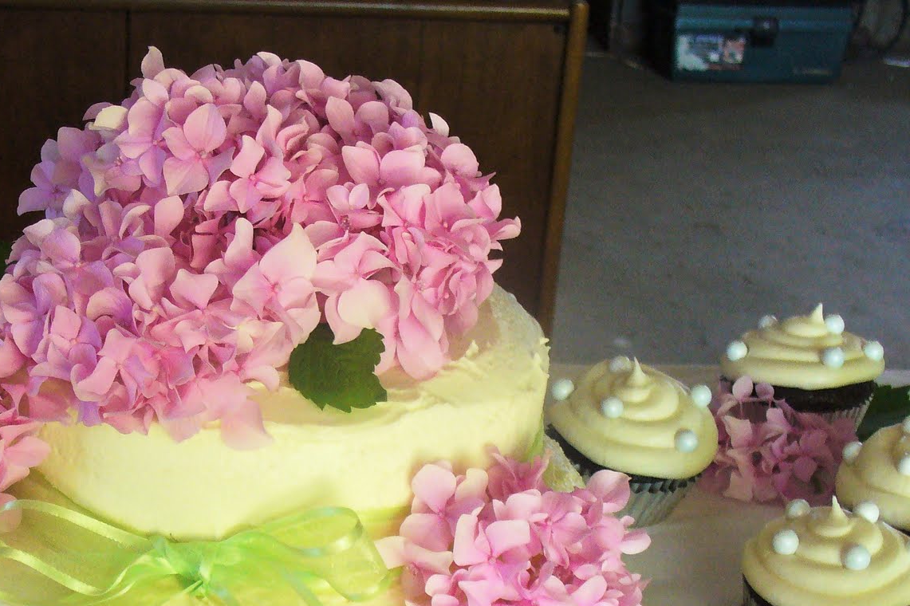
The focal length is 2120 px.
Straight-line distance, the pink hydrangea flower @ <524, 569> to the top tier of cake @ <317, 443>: 9 cm.
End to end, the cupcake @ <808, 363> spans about 8 cm.
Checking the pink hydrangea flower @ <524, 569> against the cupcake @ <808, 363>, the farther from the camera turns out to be the cupcake.
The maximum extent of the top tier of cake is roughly 19 cm.
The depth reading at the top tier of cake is 80 cm.
